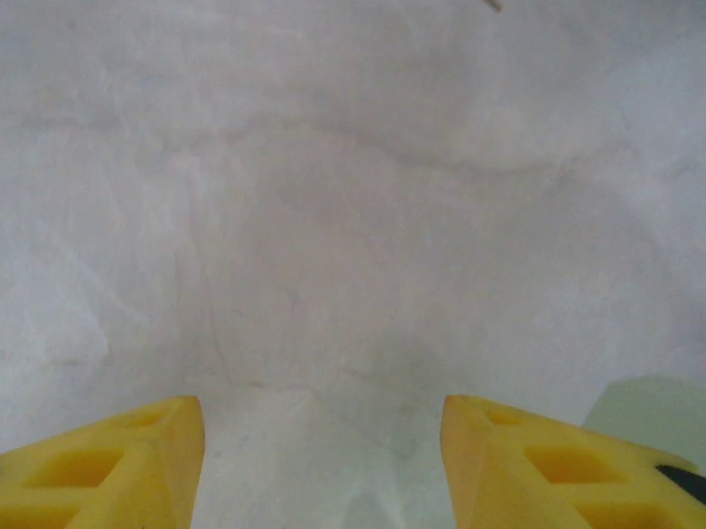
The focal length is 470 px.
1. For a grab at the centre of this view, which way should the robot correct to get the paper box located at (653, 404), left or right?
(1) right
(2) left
1
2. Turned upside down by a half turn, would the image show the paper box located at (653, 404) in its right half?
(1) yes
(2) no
2
